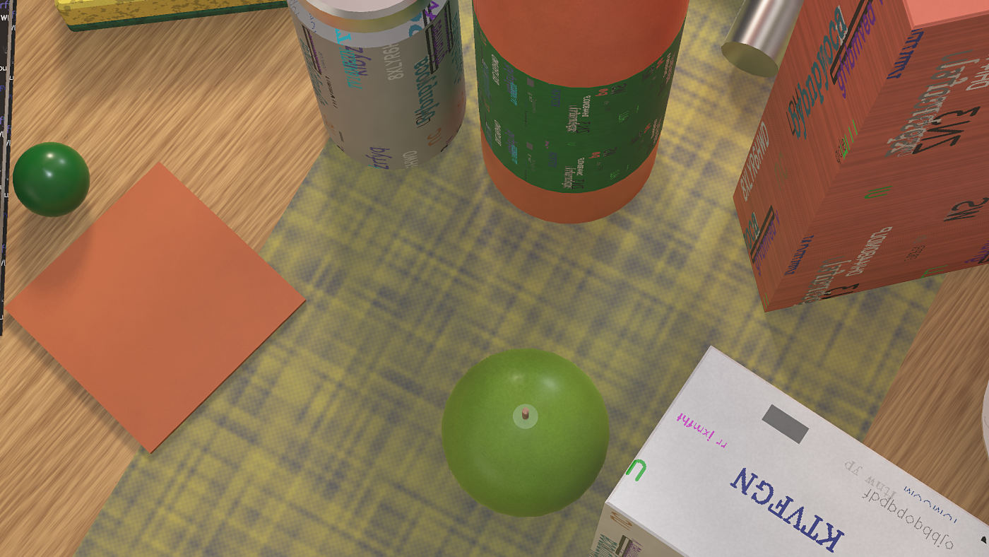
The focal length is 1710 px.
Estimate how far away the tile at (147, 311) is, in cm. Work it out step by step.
Physical span ≈ 9.0 cm
Edge pixels: (78, 381), (230, 228)
Span in the image = √((230 − 78)² + (381 − 228)²) = 216 px
Depth = focal length × physical span ÷ span in the image = 1710 × 9.0 ÷ 216 = 71.2 cm
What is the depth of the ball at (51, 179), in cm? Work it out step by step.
Physical span ≈ 3.1 cm
Edge pixels: (13, 179), (89, 179)
Span in the image = 89 − 13 = 76 px
Depth = focal length × physical span ÷ span in the image = 1710 × 3.1 ÷ 76 = 69.8 cm
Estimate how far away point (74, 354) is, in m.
0.712
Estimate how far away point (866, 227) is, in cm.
62.0
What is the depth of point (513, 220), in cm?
72.7
